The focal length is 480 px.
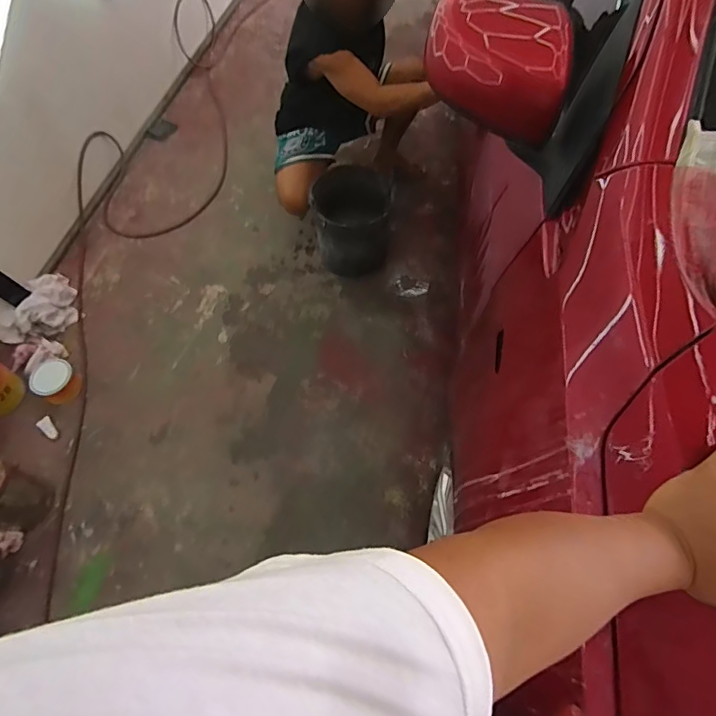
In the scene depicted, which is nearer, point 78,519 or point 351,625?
point 351,625

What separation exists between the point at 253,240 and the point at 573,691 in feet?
5.937

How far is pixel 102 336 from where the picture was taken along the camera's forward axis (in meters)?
1.746

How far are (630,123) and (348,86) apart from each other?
1151 mm

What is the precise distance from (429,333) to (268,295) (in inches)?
24.38

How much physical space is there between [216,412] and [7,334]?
82.3 centimetres

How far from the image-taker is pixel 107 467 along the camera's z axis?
5.002 ft

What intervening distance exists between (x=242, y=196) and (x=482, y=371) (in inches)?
63.83

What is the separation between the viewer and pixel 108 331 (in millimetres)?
1754

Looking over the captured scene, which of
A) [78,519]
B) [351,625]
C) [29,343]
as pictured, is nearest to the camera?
[351,625]

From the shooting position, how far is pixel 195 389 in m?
1.618

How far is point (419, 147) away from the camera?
2163 mm

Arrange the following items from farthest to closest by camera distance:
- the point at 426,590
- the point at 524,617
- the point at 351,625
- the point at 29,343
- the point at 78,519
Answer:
the point at 29,343 > the point at 78,519 > the point at 524,617 > the point at 426,590 > the point at 351,625

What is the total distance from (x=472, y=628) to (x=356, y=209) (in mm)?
1606

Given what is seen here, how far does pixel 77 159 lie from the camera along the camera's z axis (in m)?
1.925

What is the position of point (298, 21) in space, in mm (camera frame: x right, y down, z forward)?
(-185, -1039, 1466)

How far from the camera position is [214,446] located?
1537 mm

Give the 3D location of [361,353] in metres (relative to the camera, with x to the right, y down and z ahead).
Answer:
(0.013, -0.016, 1.666)

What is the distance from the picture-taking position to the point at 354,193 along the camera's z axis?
1.653m

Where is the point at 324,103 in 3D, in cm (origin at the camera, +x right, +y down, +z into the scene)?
(-11.9, -91.8, 171.3)

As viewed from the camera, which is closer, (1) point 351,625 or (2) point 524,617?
(1) point 351,625

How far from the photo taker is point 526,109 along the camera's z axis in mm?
817
